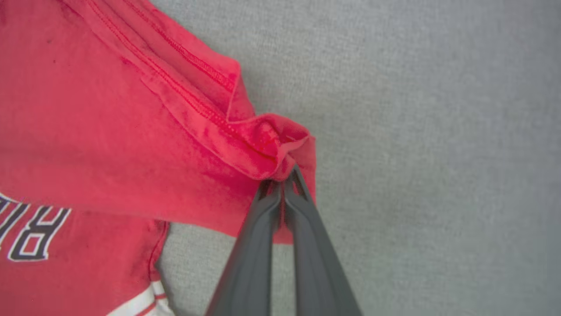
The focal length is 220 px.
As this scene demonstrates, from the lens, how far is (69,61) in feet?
0.528

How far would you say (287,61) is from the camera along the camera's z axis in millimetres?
169

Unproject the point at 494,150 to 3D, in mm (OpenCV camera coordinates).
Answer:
(195, -4, 184)

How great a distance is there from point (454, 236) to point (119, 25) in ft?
1.061

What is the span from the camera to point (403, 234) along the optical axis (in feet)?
0.576

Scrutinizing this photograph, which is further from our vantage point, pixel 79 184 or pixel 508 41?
pixel 508 41

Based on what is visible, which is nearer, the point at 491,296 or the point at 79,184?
the point at 79,184

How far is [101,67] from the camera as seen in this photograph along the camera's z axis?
162 mm

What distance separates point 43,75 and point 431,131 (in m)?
0.320

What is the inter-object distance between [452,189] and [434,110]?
0.069 metres

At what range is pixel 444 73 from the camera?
181mm

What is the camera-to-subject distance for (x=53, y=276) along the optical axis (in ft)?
0.516

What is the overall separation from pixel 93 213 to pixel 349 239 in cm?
20.2

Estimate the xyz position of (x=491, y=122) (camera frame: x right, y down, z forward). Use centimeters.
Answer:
(19.2, -3.0, 18.5)

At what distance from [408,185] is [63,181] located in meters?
0.271

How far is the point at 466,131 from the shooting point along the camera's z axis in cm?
18.2

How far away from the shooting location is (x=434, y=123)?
17.9cm

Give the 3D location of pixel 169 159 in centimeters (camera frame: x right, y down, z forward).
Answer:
(-8.4, 0.3, 16.3)

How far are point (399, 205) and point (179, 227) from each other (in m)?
0.177

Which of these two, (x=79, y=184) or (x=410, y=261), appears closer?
(x=79, y=184)

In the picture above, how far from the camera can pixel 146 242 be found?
0.162m
